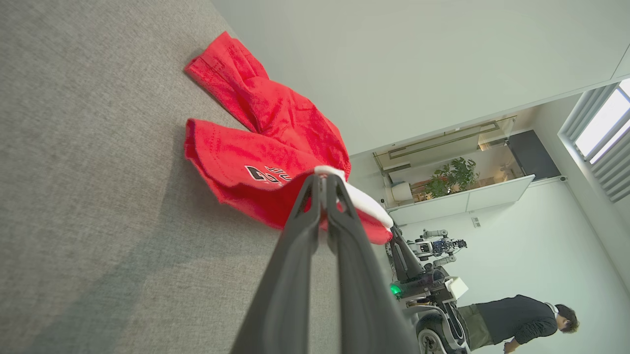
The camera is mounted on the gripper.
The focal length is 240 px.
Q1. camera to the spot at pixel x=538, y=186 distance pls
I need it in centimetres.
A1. approximately 290 centimetres

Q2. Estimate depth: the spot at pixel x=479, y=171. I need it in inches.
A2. approximately 135 inches

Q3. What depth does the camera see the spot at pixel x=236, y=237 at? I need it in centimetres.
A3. approximately 18 centimetres

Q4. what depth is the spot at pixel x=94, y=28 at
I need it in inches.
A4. approximately 5 inches

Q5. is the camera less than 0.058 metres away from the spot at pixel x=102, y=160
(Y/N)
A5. N

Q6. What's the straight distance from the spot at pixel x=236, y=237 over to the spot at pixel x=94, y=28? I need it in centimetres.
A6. approximately 15 centimetres

